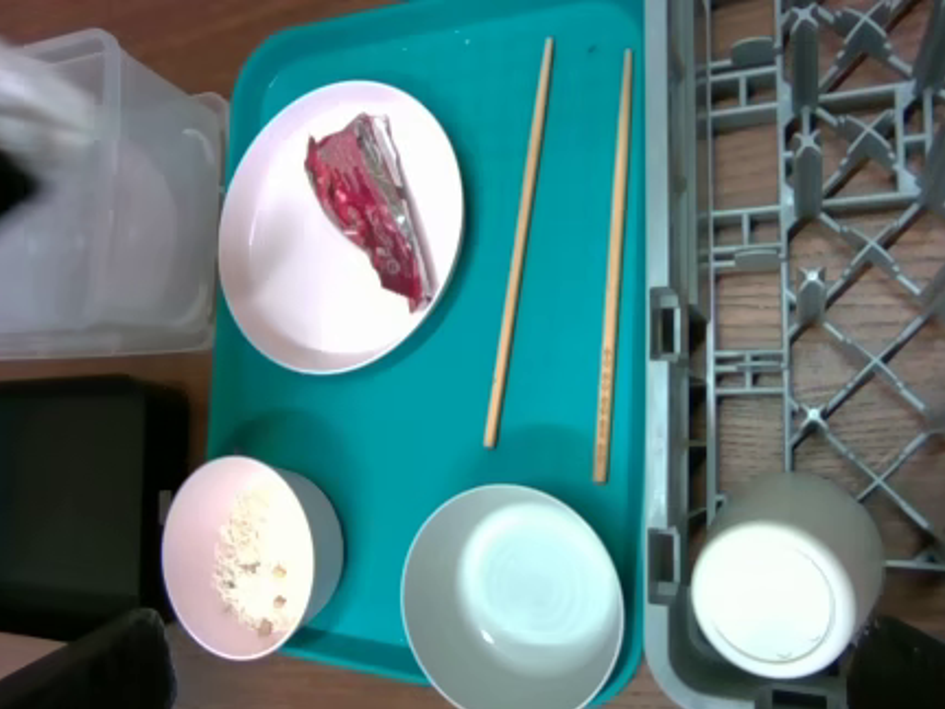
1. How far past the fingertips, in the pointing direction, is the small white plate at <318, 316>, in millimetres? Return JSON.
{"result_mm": 369}
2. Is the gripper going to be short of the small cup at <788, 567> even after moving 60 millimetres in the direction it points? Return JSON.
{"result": true}
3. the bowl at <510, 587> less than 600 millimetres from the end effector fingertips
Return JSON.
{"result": true}
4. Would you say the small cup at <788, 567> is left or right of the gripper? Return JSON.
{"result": "right"}
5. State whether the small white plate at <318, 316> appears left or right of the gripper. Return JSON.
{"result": "left"}
